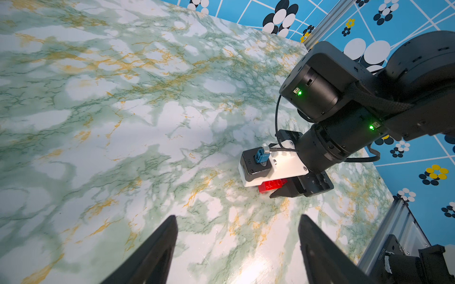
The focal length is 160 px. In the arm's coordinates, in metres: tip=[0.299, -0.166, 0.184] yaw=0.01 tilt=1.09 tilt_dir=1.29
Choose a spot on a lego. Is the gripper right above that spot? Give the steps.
Lego: at (272, 185)
Where the gripper would land: (176, 231)
Gap right in the picture ~ 0.121 m
Gap up in the picture ~ 0.058 m
Picture right, in the arm's axes = (cos(yaw), sin(yaw)) = (cos(0.01), sin(0.01)) = (1.000, 0.010)
Picture up, in the arm's axes = (-sin(yaw), cos(yaw)) = (-0.010, 1.000)
Move = gap right * picture right + gap up * picture up = 0.121 * (1.000, 0.010) + 0.058 * (-0.010, 1.000) = (0.120, 0.059) m
Goal = tip + move = (0.299, -0.166) + (0.120, 0.059) = (0.419, -0.107) m
Distance to move = sqrt(0.120**2 + 0.059**2) = 0.134 m
Lined up (within 0.02 m)? 0.134 >= 0.02, so no
